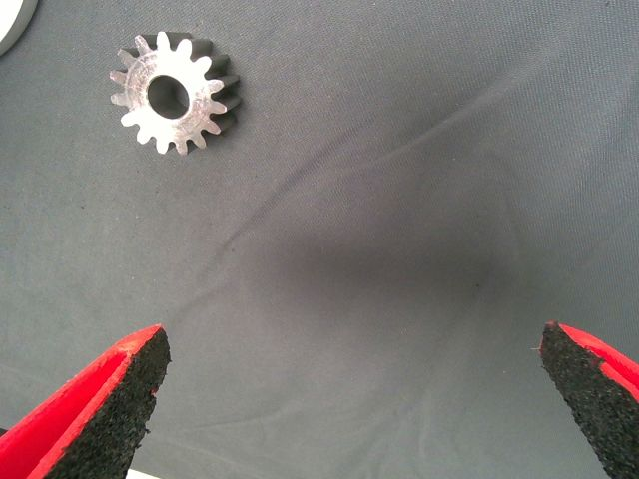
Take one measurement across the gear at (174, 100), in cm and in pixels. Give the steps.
Physical size ≈ 3.9 cm
Edges: (172, 33), (177, 150)
Size in the image = √((177 - 172)² + (150 - 33)²) = 117 px
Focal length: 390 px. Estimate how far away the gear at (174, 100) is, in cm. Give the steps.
Depth = focal length × physical size / size in the image = 390 × 3.9 / 117 = 13.0 cm
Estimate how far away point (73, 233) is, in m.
0.187
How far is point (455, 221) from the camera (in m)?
0.178
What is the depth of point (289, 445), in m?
0.257
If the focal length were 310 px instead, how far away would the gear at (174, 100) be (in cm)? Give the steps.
Depth = focal length × physical size / size in the image = 310 × 3.9 / 117 = 10.3 cm
